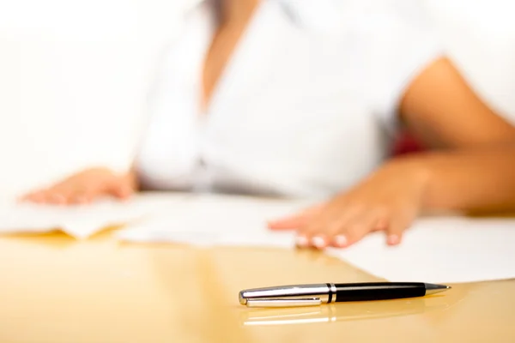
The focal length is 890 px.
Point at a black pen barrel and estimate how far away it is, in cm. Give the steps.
Position in the image: (378, 291)
Opposite edges: (336, 292), (425, 289)
Size in pixels = sqrt((425 - 336)^2 + (292 - 289)^2) = 89 px
Actual size ≈ 5.9 cm
Depth = focal length * actual size / size in pixels = 890 * 5.9 / 89 = 59.0 cm
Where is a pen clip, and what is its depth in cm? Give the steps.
Position in the image: (283, 302)
Opposite edges: (246, 303), (321, 302)
Size in pixels = sqrt((321 - 246)^2 + (303 - 302)^2) = 75 px
Actual size ≈ 4.8 cm
Depth = focal length * actual size / size in pixels = 890 * 4.8 / 75 = 57.0 cm
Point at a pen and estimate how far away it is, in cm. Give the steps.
Position in the image: (334, 292)
Opposite edges: (239, 297), (449, 287)
Size in pixels = sqrt((449 - 239)^2 + (297 - 287)^2) = 210 px
Actual size ≈ 13.7 cm
Depth = focal length * actual size / size in pixels = 890 * 13.7 / 210 = 58.1 cm
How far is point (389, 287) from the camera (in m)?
0.591
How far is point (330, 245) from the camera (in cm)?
79.0
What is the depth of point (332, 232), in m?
0.812
